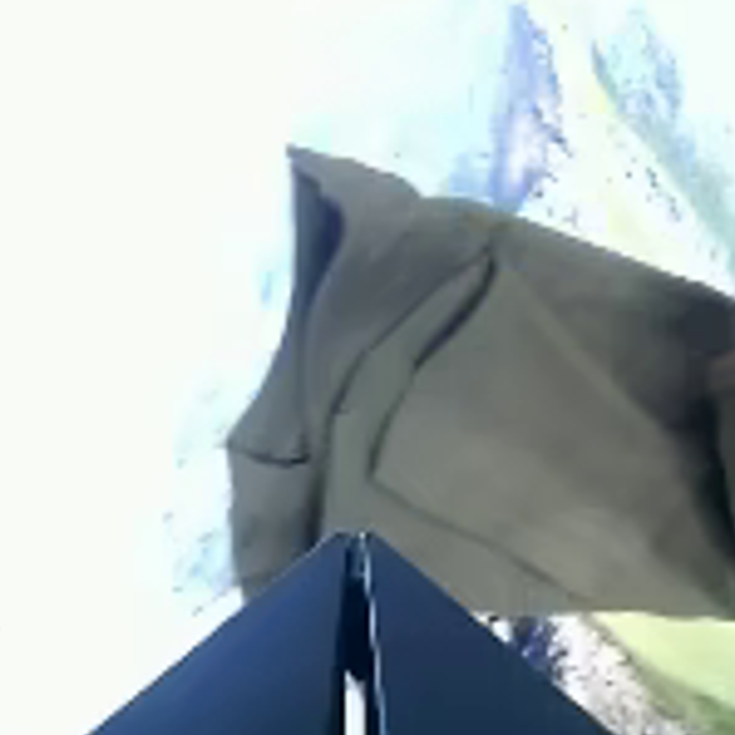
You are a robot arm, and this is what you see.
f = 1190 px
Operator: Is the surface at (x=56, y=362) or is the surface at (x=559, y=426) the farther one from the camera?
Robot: The surface at (x=559, y=426)
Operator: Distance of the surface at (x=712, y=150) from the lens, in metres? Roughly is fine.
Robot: 0.64 m
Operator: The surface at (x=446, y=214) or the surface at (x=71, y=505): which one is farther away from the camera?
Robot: The surface at (x=446, y=214)
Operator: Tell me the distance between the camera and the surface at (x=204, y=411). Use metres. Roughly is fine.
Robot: 0.50 m
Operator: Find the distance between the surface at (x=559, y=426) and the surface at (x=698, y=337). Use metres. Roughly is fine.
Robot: 0.10 m
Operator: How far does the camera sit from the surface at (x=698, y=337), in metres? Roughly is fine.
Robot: 0.63 m
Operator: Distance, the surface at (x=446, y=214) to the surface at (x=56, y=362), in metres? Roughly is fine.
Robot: 0.19 m
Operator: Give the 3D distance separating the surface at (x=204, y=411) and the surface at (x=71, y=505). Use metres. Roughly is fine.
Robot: 0.07 m
